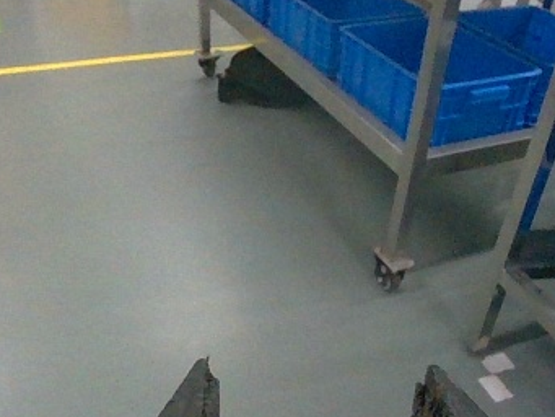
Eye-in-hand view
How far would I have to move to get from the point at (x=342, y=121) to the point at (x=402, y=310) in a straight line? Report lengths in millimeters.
My estimate is 517 millimeters.

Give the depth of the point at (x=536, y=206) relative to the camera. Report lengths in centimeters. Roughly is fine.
Its depth is about 130 centimeters.

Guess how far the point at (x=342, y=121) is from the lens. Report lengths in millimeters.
Roughly 1747 millimeters from the viewpoint.

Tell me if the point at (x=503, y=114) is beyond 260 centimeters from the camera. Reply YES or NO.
NO

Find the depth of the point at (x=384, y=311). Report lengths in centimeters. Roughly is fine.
The depth is 164 centimeters.

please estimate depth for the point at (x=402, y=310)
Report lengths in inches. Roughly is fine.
It's about 65 inches away.

